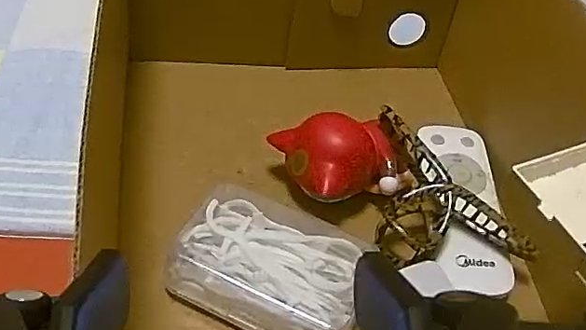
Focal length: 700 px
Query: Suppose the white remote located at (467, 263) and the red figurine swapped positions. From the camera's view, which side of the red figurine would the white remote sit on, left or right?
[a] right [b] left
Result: [b]
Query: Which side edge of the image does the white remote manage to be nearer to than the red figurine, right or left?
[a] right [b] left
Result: [a]
